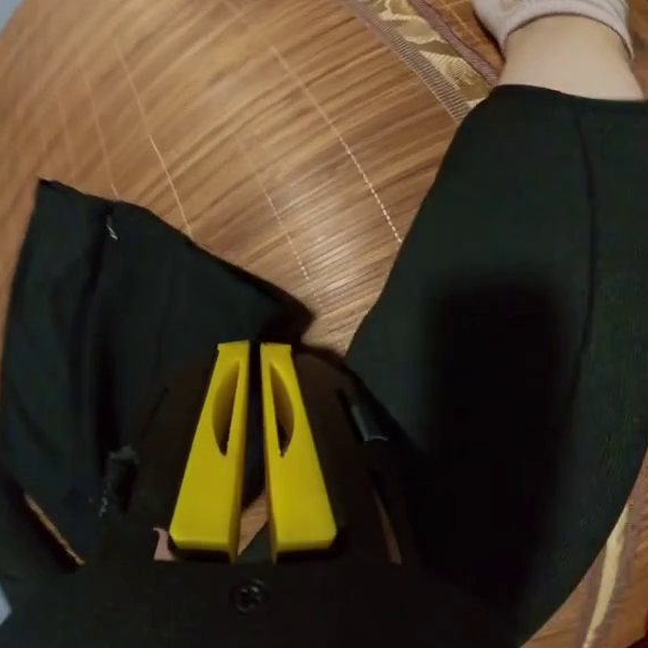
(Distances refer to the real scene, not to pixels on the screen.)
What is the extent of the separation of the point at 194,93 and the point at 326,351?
13.57 inches

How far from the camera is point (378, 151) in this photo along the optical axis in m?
0.26

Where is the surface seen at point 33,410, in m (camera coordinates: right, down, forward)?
(-0.561, 0.158, 0.418)

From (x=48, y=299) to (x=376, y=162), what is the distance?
520mm

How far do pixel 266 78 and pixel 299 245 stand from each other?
0.20 metres

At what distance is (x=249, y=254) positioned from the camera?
300mm

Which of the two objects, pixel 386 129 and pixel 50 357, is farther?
pixel 50 357

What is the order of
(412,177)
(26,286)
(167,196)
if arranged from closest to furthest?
(412,177) → (167,196) → (26,286)

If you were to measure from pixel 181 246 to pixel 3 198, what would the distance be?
64.0 centimetres

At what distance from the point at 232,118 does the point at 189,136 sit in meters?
0.06

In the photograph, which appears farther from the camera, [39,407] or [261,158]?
[39,407]

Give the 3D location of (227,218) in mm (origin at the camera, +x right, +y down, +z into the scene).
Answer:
(-95, -110, 304)

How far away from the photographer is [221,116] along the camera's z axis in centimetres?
29.9

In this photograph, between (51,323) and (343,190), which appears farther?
(51,323)

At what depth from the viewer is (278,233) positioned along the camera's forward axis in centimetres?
29.1

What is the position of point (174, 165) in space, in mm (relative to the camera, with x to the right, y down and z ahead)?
(-166, -192, 318)

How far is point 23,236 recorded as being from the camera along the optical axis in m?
0.42

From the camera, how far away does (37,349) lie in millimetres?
401

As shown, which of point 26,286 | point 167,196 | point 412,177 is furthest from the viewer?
point 26,286

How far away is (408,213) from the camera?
10.30 inches

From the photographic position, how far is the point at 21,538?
39.7cm

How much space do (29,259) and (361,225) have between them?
577 millimetres

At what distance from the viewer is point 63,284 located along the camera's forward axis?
370 millimetres
